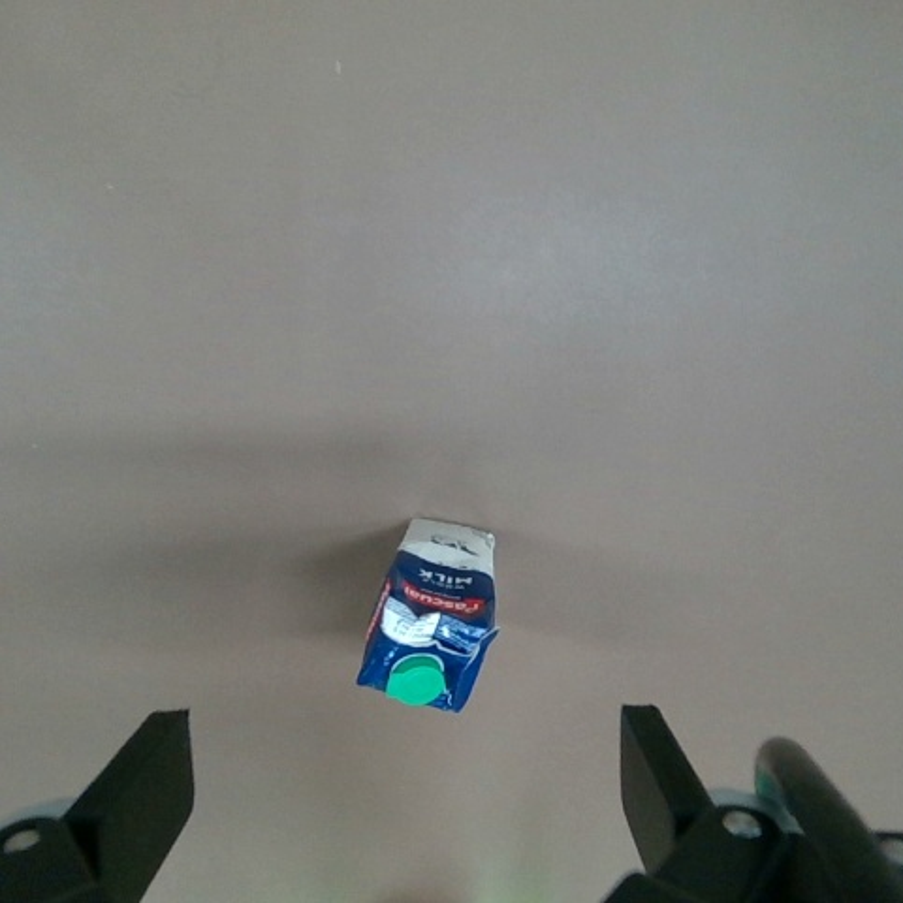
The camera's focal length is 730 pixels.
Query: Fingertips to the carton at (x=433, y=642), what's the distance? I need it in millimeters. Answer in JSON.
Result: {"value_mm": 273}
